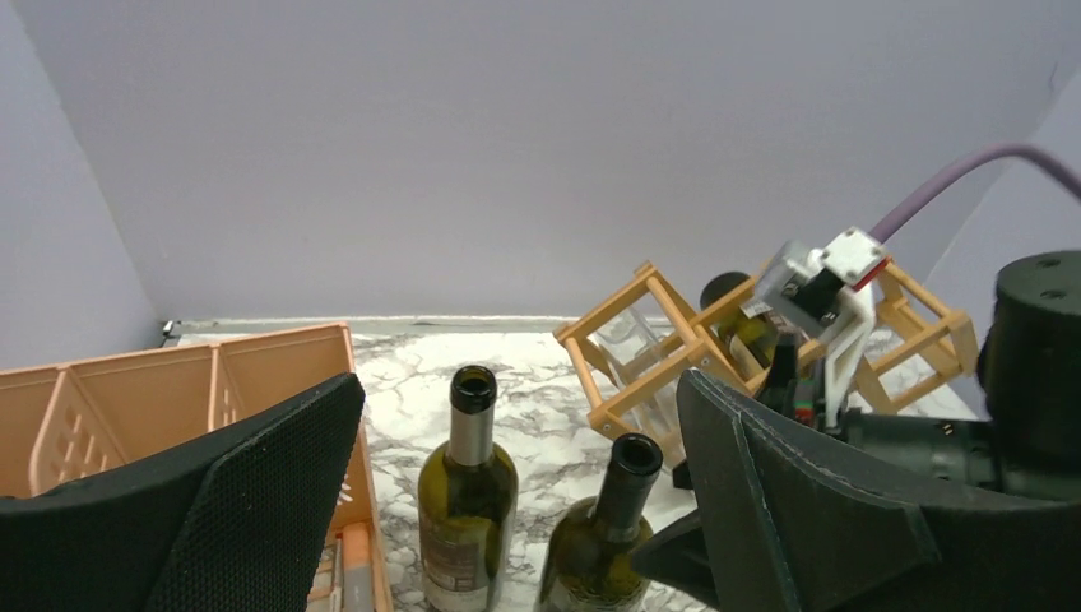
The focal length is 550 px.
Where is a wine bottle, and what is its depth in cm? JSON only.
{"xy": [467, 490], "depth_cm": 37.4}
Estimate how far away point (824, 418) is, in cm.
23.6
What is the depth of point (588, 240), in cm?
77.4
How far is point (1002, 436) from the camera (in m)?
0.22
